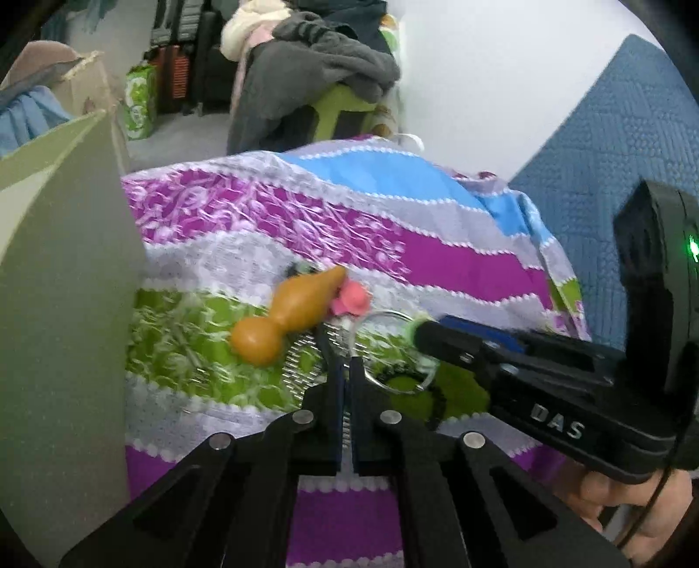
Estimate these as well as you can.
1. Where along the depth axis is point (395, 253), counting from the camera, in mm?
233 mm.
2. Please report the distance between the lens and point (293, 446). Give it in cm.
6.9 cm.
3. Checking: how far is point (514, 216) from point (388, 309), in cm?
25.8 cm.
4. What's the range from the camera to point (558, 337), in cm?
12.5 cm.
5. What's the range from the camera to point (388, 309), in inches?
7.7 in.
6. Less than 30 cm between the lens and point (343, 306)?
Yes.
